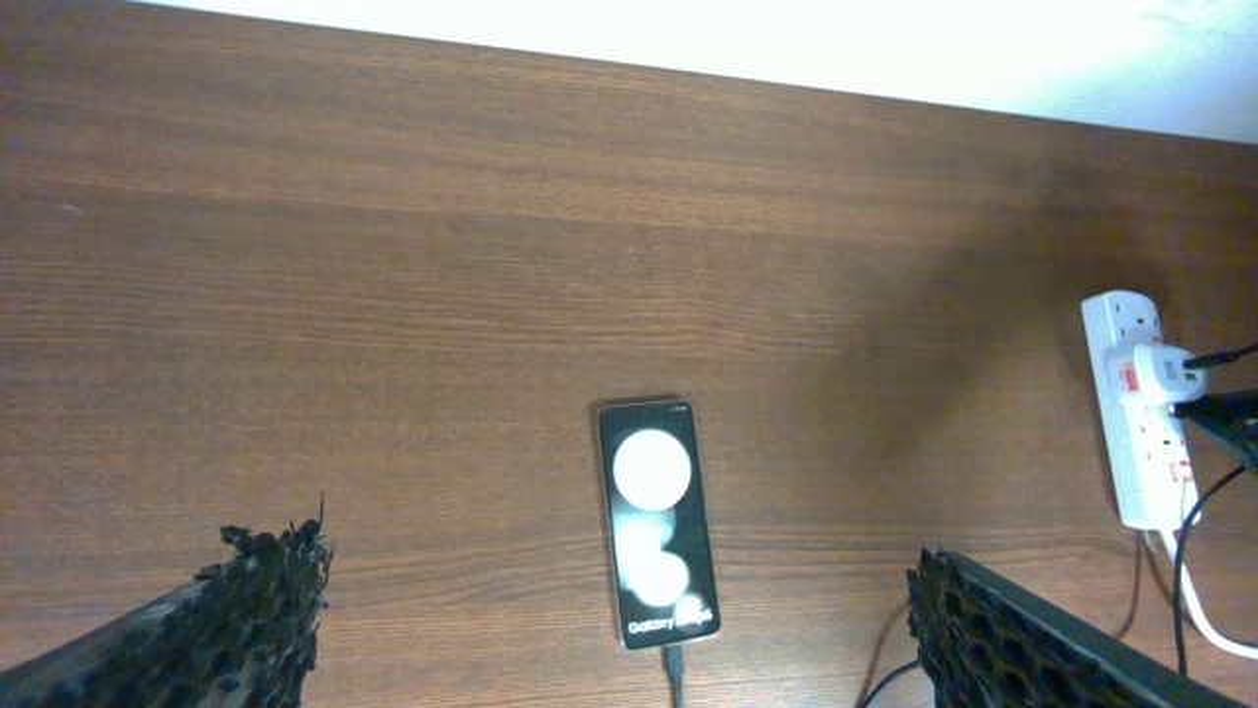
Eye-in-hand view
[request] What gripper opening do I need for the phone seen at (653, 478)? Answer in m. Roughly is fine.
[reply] Somewhere near 0.07 m.
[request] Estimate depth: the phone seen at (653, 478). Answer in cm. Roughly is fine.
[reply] 46 cm or so.
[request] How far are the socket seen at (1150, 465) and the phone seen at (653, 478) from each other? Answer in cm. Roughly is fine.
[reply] Best guess: 43 cm.
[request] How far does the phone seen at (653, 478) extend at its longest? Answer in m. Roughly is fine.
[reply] Looks like 0.17 m.
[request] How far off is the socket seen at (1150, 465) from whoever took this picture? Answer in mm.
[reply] Around 536 mm.
